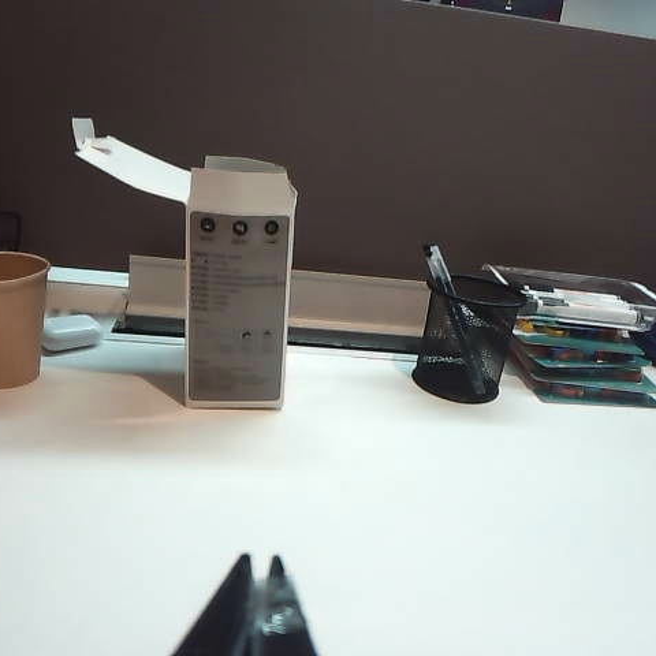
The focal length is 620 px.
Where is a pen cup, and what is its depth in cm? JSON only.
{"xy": [469, 321], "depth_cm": 54.8}
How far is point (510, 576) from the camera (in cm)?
36.5
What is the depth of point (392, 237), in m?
0.731
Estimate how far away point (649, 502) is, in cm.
45.4
